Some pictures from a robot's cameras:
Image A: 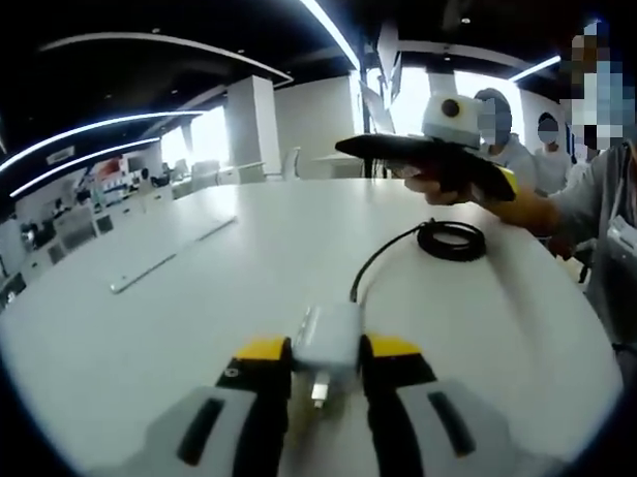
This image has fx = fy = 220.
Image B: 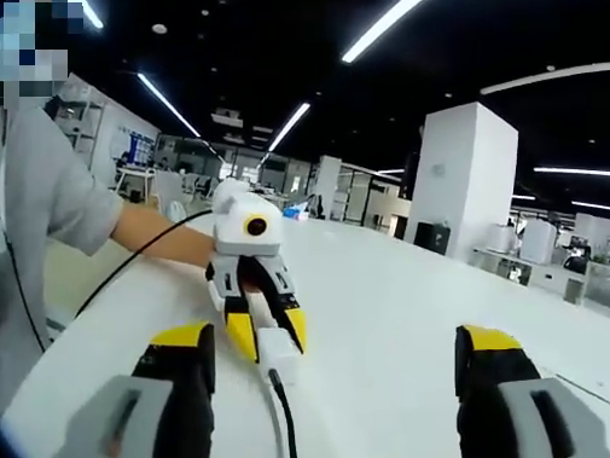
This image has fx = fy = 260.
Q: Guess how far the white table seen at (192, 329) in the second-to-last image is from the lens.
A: about 15.7 centimeters
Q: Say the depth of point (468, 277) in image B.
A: about 78.1 centimeters
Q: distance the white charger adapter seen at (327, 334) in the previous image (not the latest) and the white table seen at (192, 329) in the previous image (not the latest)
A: about 13.3 centimeters
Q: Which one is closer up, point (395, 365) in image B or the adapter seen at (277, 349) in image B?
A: the adapter seen at (277, 349) in image B
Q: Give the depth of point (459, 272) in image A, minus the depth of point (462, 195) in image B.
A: -237.9 centimeters
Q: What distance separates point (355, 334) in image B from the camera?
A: about 32.5 centimeters
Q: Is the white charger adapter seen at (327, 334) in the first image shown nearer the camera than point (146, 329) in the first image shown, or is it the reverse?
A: the white charger adapter seen at (327, 334) in the first image shown
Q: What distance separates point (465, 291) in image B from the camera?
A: about 59.6 centimeters
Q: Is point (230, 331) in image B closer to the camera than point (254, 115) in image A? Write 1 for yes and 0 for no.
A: 1
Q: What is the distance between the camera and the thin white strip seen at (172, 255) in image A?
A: about 29.6 centimeters
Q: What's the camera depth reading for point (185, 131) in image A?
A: about 496.8 centimeters
